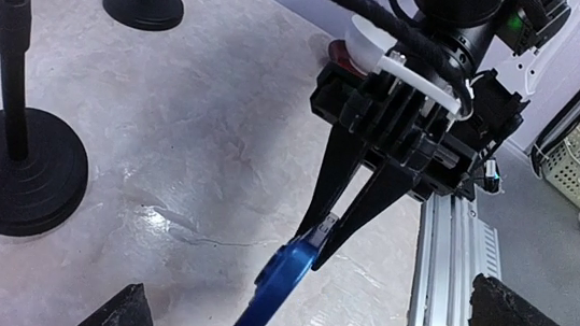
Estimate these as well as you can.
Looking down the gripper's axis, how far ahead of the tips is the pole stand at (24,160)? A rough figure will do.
12 cm ahead.
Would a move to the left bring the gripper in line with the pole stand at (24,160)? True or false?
True
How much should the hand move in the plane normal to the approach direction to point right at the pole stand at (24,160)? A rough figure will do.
Go 20 cm to the left and 4 cm down.
